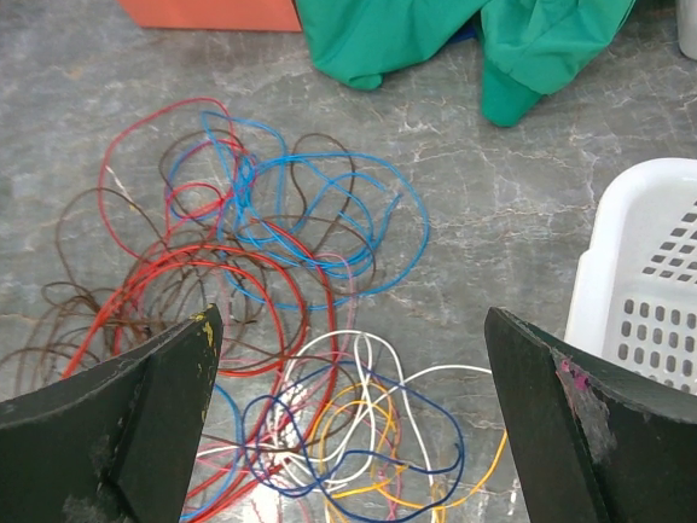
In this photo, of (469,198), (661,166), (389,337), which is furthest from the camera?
(469,198)

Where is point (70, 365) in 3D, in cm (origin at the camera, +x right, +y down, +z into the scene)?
(-21.3, 8.0, 36.5)

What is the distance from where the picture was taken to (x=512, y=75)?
1.115ft

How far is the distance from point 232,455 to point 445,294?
190 millimetres

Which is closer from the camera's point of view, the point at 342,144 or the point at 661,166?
the point at 661,166

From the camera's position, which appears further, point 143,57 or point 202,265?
point 143,57

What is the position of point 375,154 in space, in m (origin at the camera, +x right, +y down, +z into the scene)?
(0.022, -0.090, 0.396)

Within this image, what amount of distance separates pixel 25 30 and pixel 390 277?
51.6 cm

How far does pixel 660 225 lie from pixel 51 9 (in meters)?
0.647

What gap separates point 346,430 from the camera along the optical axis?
32.6 centimetres

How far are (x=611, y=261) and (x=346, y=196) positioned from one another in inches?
8.39

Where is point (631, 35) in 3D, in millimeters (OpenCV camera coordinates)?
(238, -190, 387)

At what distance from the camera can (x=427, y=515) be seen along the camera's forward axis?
0.300m

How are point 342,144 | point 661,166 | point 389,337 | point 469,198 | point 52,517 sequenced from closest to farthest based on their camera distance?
point 52,517
point 661,166
point 389,337
point 469,198
point 342,144

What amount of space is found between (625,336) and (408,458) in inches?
6.52

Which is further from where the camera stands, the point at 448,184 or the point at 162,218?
the point at 162,218

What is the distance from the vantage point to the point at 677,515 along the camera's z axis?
63 mm

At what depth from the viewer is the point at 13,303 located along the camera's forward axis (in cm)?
41.6

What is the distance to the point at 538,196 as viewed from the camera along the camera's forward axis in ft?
1.169

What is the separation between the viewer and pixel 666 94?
36.4 centimetres

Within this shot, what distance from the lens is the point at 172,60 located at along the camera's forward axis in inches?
18.79

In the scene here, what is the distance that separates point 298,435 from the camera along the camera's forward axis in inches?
12.93

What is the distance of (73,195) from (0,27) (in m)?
0.274
